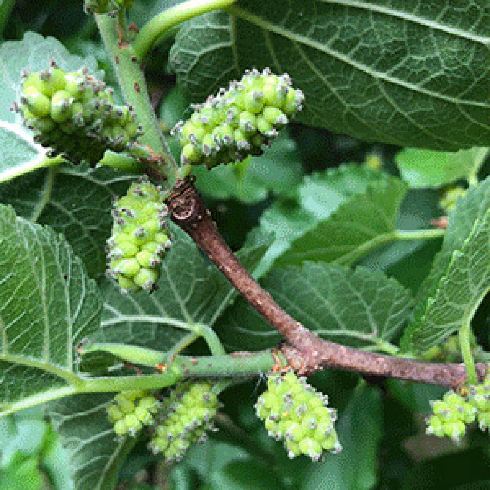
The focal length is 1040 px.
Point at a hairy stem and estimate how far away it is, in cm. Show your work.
Pixel: (191, 363)
Endpoints: (78, 351), (285, 364)
Apparent size = √((285 - 78)² + (364 - 351)²) = 207 px
True size ≈ 3.4 cm
Depth = focal length × true size / apparent size = 1040 × 3.4 / 207 = 17.1 cm
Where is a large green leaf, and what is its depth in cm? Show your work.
Pixel: (324, 307)
Endpoints: (219, 319), (410, 299)
Apparent size = √((410 - 219)² + (319 - 299)²) = 192 px
True size ≈ 3.8 cm
Depth = focal length × true size / apparent size = 1040 × 3.8 / 192 = 20.6 cm
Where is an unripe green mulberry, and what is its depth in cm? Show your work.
Pixel: (239, 120)
Endpoints: (181, 155), (291, 88)
Apparent size = √((291 - 181)² + (155 - 88)²) = 129 px
True size ≈ 1.8 cm
Depth = focal length × true size / apparent size = 1040 × 1.8 / 129 = 14.5 cm
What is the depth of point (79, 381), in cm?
17.0
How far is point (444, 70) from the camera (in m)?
0.179
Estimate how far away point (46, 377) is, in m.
0.171
